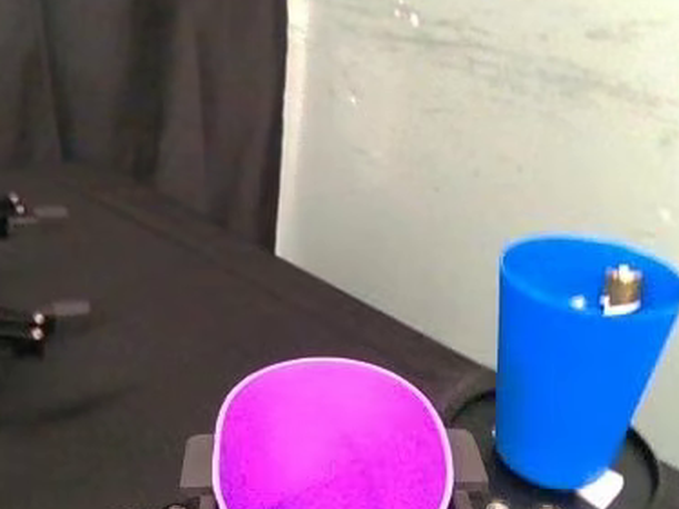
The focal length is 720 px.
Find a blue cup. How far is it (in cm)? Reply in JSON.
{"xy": [574, 364], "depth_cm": 23.7}
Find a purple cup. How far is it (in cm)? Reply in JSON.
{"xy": [333, 449], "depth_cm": 17.1}
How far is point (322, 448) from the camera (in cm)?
17.1
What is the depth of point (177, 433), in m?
0.44
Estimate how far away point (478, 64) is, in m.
0.79
